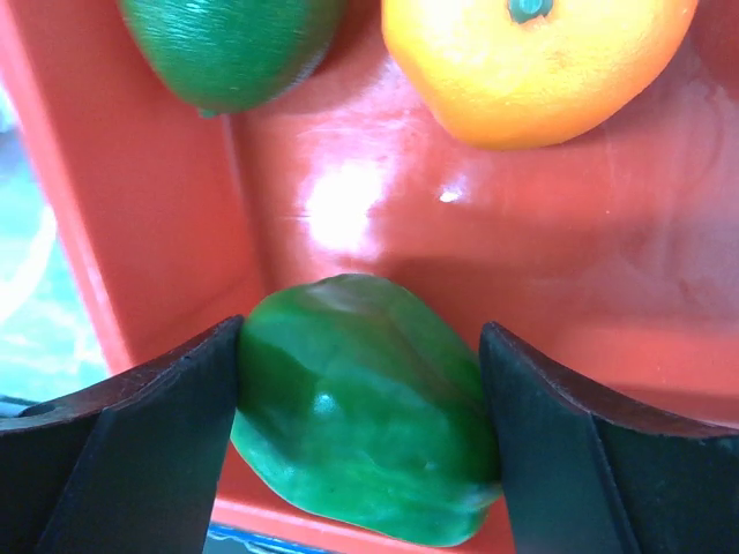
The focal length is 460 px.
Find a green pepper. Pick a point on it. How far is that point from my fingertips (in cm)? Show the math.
Where the fingertips would meet: pixel (362, 331), depth ~ 14.9 cm
Green pepper: pixel (360, 424), depth ~ 11.2 cm
Forward = object depth - fingertip depth = 11.2 - 14.9 = -3.7 cm
Right of the fingertips ~ 0.1 cm
Down from the fingertips ~ 1.9 cm
Straight-line distance = sqrt(forward**2 + right**2 + down**2) = sqrt((-3.7)**2 + 0.1**2 + 1.9**2) = 4.2 cm
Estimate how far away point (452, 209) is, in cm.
17.5
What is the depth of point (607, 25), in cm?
9.4
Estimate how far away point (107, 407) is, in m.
0.076
